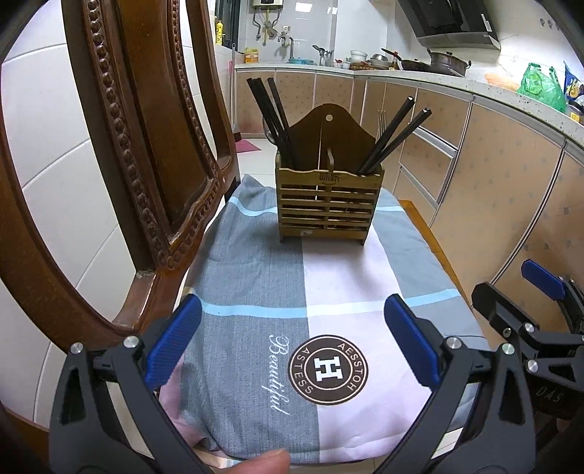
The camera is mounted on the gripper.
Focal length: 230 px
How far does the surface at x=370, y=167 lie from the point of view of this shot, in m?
~0.262m
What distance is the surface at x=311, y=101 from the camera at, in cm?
~188.6cm
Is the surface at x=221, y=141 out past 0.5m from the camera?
no
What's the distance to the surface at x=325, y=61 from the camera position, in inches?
~69.4in
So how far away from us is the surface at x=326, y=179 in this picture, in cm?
~27.5cm
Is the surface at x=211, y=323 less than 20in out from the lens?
yes
